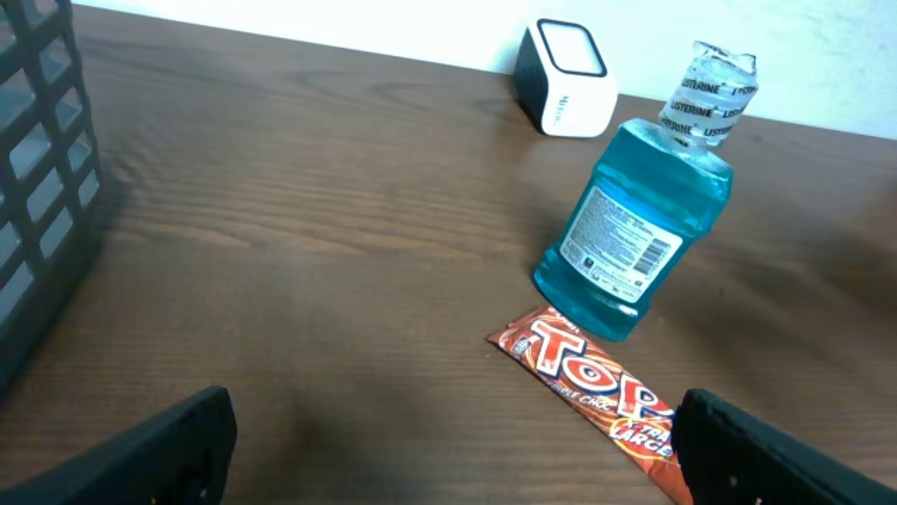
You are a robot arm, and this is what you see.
claw alignment to the grey basket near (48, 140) (inches; count right and up as positive): (-7, 1)
the white barcode scanner L/R of the gripper: right
the long red candy bar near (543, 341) lateral offset from jaws (inches; use signs: + is right): 2
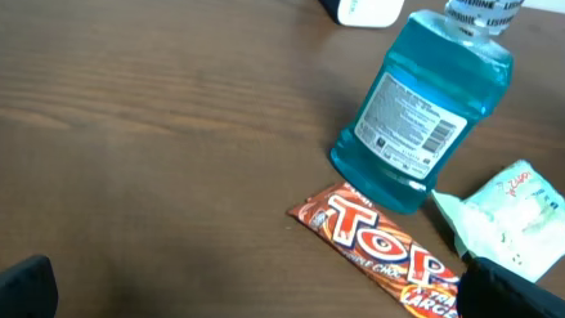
the bottle L/R of the gripper: right
the mint-green plastic wipes packet lateral offset from jaws (inches; use signs: + is right): 7
